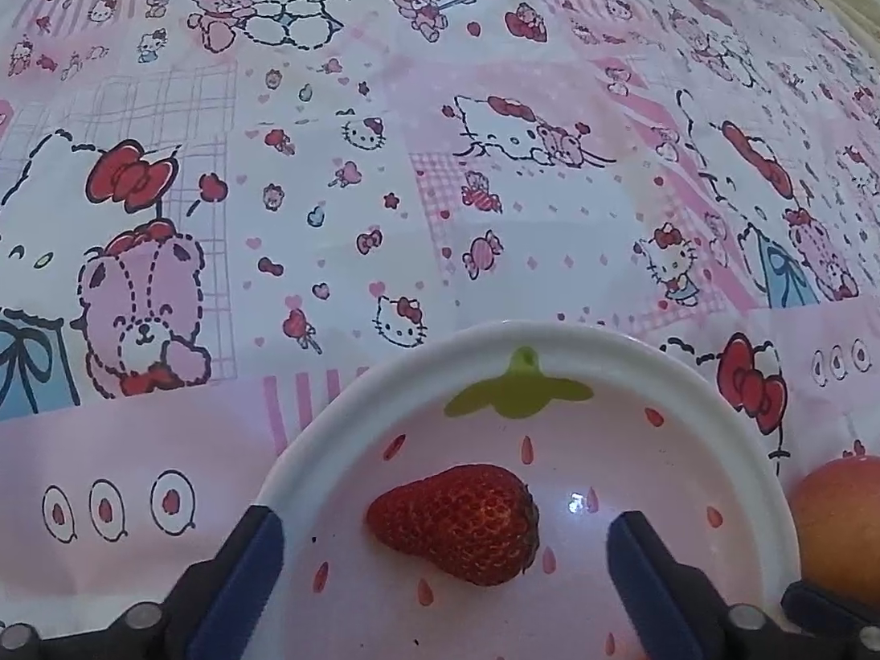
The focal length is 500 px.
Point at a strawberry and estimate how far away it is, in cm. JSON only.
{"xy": [457, 533], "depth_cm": 13.0}
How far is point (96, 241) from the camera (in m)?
0.134
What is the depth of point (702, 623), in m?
0.071
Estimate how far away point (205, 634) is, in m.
0.067
